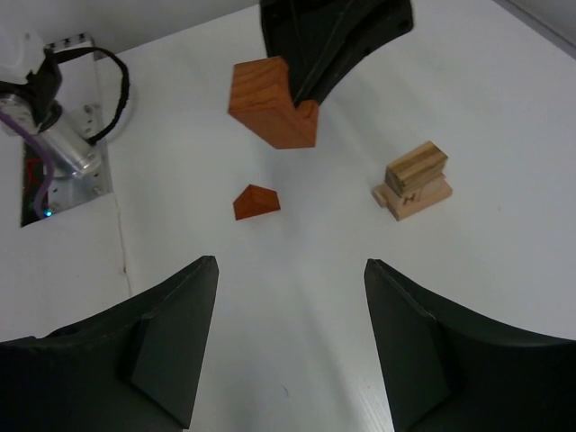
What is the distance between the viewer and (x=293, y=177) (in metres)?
0.468

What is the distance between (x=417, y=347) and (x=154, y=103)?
1.962 feet

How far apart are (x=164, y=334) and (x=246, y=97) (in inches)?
5.42

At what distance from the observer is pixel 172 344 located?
0.096 metres

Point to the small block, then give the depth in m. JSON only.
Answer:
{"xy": [256, 202], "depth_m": 0.430}

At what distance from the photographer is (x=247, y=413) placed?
13.11 inches

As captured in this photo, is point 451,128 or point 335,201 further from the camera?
point 451,128

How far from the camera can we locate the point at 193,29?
678 millimetres

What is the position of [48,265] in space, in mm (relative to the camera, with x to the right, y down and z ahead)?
(-307, 56, 437)

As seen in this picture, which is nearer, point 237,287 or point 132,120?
point 237,287

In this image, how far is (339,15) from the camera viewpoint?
8.80 inches

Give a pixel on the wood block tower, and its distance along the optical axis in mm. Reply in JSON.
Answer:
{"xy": [414, 180], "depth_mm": 366}

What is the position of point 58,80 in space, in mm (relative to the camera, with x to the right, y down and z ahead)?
(-296, -175, 439)

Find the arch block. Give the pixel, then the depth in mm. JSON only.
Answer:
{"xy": [271, 103], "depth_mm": 183}

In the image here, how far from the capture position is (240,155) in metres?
0.499

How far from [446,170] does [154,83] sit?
19.47 inches

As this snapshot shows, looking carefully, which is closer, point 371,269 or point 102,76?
point 371,269

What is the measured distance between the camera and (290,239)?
422 millimetres

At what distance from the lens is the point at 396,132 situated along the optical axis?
0.485 metres

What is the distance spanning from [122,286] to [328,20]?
35.4 cm
